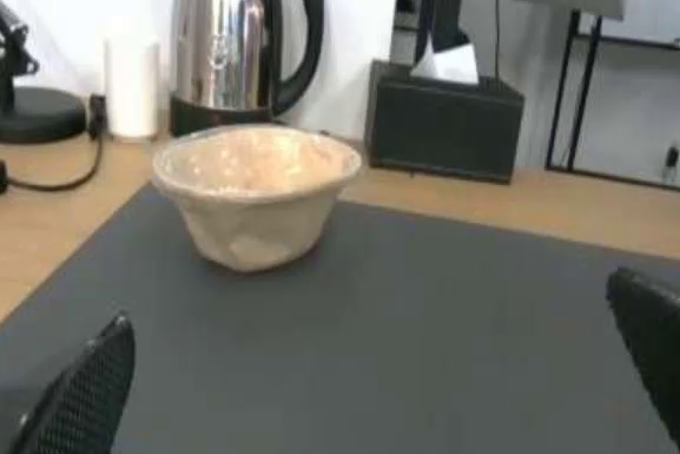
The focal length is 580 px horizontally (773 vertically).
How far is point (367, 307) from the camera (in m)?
0.474
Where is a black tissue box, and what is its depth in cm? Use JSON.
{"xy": [428, 125], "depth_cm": 77.2}
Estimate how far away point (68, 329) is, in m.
0.396
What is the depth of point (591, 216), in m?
0.735
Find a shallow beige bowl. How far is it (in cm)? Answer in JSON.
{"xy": [232, 205], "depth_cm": 43.4}
